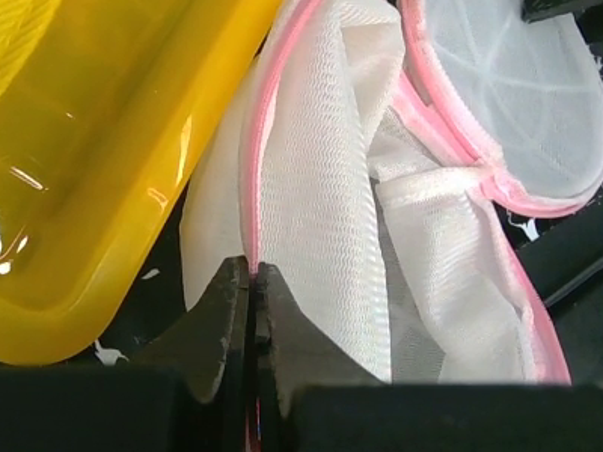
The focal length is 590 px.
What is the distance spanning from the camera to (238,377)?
0.279 ft

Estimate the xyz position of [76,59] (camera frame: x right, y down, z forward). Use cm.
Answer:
(-7.5, -5.6, 19.0)

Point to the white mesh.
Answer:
(336,184)

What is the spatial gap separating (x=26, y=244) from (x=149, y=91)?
0.061 m

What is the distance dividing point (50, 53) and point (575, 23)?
289 mm

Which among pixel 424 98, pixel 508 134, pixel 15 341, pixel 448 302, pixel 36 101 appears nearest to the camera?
pixel 15 341

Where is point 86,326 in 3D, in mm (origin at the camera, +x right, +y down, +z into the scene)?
(-48, 22, 129)

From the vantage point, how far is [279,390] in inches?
2.83

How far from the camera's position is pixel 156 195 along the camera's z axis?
14.0cm

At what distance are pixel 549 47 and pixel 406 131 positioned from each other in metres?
0.136

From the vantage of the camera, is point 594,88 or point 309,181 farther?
point 594,88

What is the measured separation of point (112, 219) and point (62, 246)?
3.1cm

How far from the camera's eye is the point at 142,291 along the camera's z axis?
0.198m

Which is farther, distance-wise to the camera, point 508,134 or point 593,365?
point 593,365

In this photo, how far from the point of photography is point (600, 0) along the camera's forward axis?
283mm

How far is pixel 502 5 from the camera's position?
0.296 meters

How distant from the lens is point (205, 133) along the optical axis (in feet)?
0.490

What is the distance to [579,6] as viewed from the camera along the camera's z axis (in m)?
0.291
